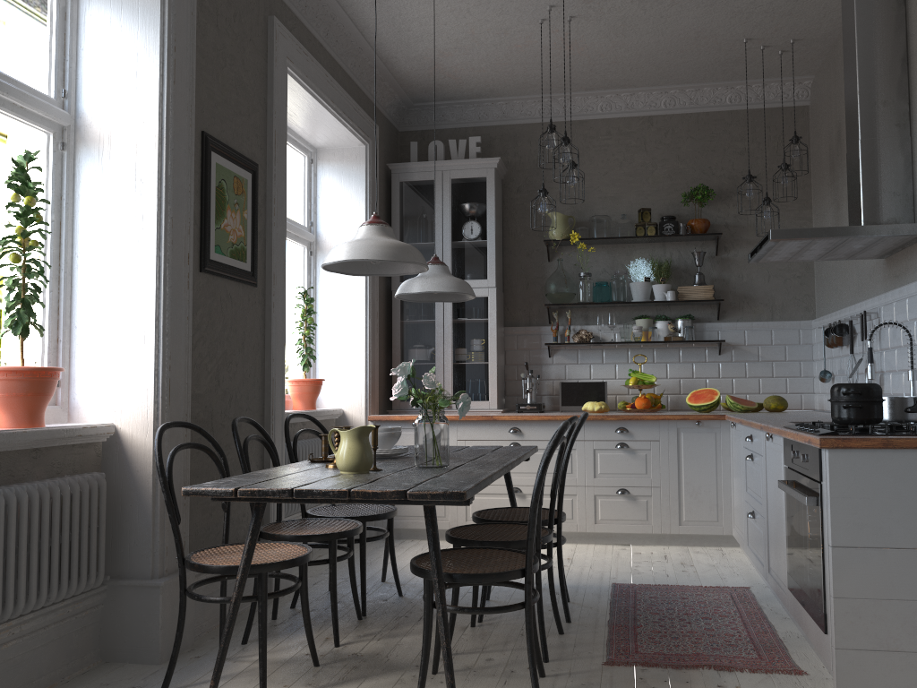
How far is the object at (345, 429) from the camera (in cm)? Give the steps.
Opposite edges: (345, 426), (344, 471)
True span: about 17.3 cm
Apparent span = sqrt((345 - 344)^2 + (471 - 426)^2) = 45 px
Focal length: about 790 px
Depth = focal length * true span / apparent span = 790 * 17.3 / 45 = 303.7 cm
